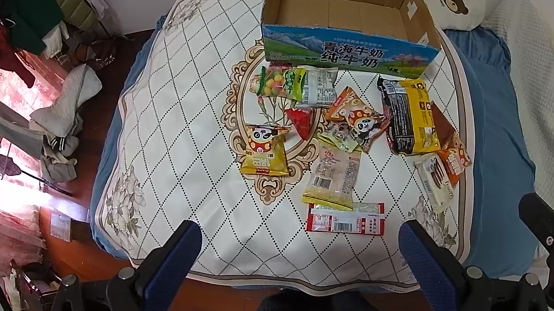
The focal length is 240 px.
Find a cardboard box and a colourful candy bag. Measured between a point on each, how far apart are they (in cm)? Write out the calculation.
Cardboard box: pixel (324, 14), depth ≈ 47.4 cm
Colourful candy bag: pixel (264, 157), depth ≈ 37.1 cm
Difference across the image ≈ 33.1 cm
Depth difference = 47.4 - 37.1 = 10.3 cm
Total distance = √(difference across the image² + depth difference²) = √(33.1² + 10.3²) = 34.7 cm
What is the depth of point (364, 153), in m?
0.40
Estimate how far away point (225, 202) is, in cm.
36.5
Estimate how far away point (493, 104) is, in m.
0.81
